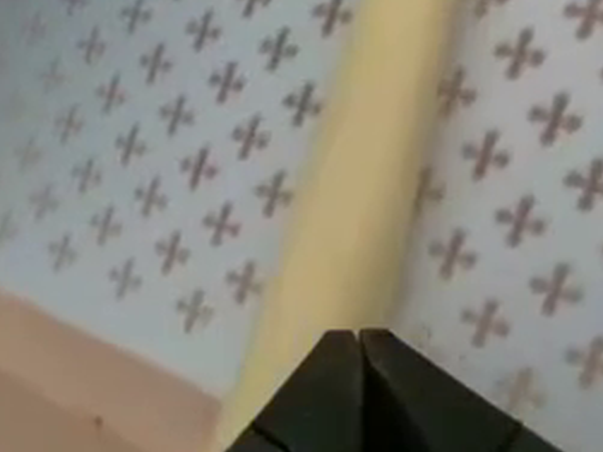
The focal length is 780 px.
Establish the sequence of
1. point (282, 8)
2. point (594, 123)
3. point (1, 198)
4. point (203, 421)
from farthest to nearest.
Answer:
1. point (203, 421)
2. point (1, 198)
3. point (282, 8)
4. point (594, 123)

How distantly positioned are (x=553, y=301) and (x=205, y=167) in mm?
64

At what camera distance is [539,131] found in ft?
0.385

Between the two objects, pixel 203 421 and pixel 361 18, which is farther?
pixel 203 421

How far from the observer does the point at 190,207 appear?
0.141 m

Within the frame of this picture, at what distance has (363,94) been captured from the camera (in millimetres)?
117

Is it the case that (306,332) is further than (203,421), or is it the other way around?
(203,421)

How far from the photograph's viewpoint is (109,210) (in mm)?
148

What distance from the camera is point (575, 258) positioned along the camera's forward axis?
0.114m

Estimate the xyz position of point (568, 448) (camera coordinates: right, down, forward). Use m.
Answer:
(0.038, 0.032, 0.113)

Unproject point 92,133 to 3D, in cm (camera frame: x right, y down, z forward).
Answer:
(-4.1, -1.8, 15.0)

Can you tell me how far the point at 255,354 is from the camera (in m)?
0.119

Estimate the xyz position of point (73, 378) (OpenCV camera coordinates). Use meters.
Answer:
(-0.095, 0.063, 0.318)

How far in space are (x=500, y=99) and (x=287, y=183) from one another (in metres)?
0.038

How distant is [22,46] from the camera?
15.8cm

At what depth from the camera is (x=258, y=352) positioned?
0.392ft

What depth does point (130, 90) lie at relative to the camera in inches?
5.80

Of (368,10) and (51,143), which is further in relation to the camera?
(51,143)

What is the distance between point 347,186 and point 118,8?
6.4 centimetres

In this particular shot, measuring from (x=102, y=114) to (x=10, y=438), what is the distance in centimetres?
22.9

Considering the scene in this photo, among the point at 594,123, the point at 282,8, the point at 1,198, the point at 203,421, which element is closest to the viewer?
the point at 594,123

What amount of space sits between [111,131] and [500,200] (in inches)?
2.93
